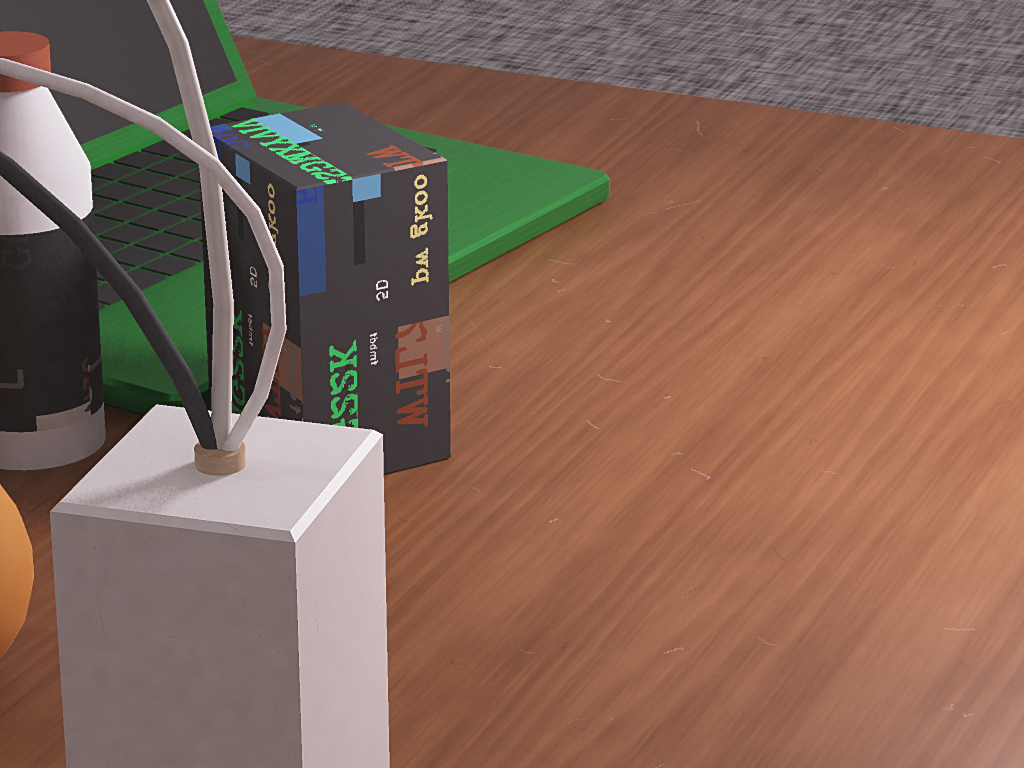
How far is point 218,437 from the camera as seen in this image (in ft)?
2.71

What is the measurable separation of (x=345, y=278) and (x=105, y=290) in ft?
0.65

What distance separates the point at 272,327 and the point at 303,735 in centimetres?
10.3

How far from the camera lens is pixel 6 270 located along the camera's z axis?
1.13 m

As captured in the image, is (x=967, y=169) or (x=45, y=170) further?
(x=967, y=169)

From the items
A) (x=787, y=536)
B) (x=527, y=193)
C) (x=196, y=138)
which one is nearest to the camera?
(x=196, y=138)

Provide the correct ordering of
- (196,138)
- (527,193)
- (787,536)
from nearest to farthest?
(196,138), (787,536), (527,193)

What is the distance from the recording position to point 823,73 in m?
3.61

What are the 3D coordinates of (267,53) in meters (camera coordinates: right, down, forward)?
(-0.124, -0.167, 1.625)

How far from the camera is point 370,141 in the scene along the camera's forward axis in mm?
1139

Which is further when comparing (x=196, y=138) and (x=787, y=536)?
(x=787, y=536)

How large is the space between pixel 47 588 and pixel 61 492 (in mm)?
76

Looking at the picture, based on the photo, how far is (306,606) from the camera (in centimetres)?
80.4

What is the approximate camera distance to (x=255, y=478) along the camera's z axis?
32.31 inches

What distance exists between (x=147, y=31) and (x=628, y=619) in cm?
53.0

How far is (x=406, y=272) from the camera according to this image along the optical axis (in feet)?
3.70

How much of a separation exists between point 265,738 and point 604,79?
2.81 m

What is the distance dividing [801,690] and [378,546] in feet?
0.66

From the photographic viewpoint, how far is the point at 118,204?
1.38 metres

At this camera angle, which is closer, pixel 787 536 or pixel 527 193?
pixel 787 536

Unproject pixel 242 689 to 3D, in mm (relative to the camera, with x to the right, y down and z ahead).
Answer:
(-68, 77, 812)

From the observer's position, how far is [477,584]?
107.4 cm

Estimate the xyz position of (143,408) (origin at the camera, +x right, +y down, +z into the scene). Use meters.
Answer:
(-0.137, 0.009, 1.198)
